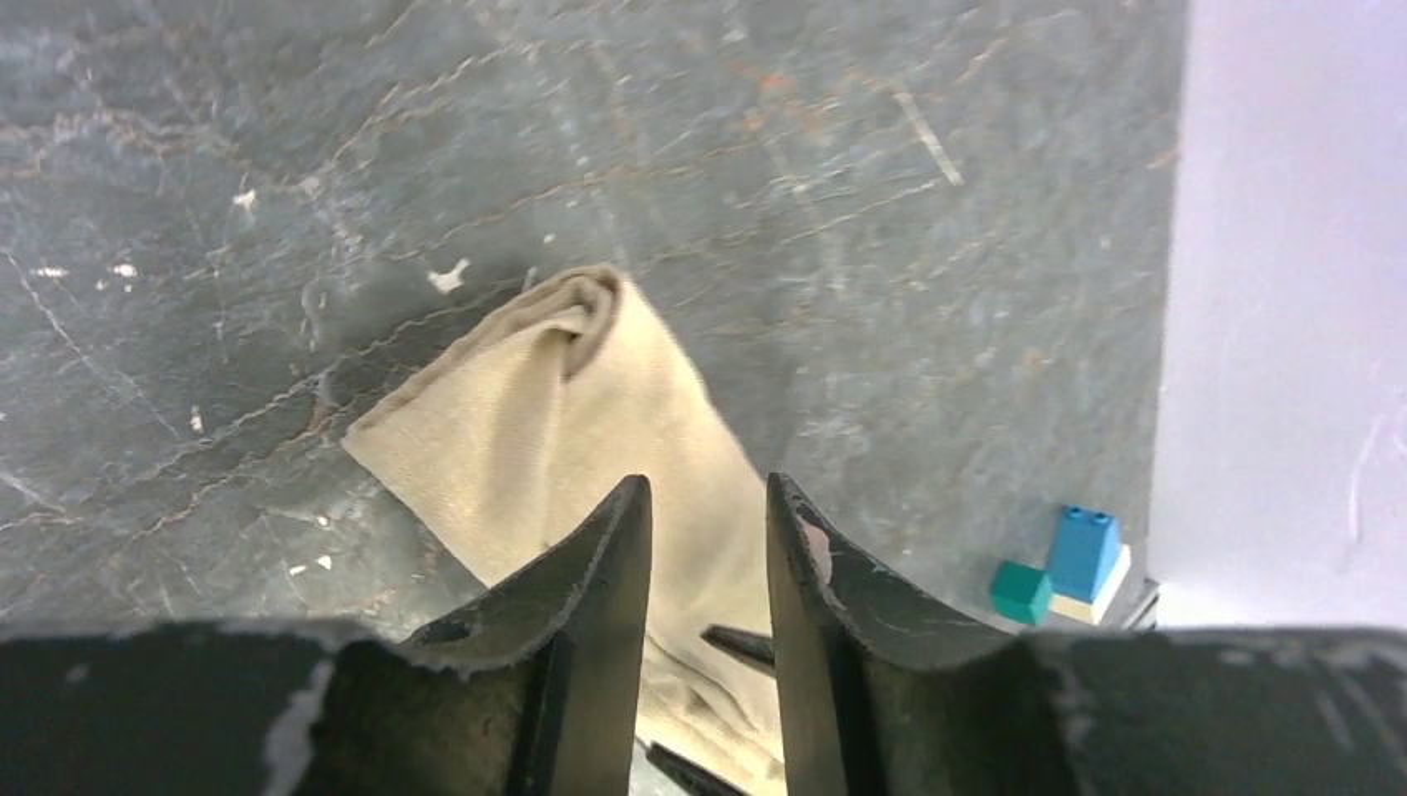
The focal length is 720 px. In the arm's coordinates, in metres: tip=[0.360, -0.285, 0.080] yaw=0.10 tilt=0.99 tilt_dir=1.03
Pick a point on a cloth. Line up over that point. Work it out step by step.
Cloth: at (559, 405)
Going straight down, the gripper lands at: (578, 453)
Gap right in the picture ≈ -0.007 m
Gap up in the picture ≈ 0.014 m
Picture right, in the arm's axes = (cos(yaw), sin(yaw)) = (cos(0.10), sin(0.10)) = (0.995, 0.100)
Picture up, in the arm's axes = (-sin(yaw), cos(yaw)) = (-0.100, 0.995)
Move = gap right * picture right + gap up * picture up = -0.007 * (0.995, 0.100) + 0.014 * (-0.100, 0.995) = (-0.008, 0.013) m
New position = tip + move = (0.360, -0.285) + (-0.008, 0.013) = (0.352, -0.272) m
Distance to move = sqrt((-0.008)^2 + 0.013^2) = 0.015 m
Already lined up (within 0.02 m)? 0.015 < 0.02, so yes
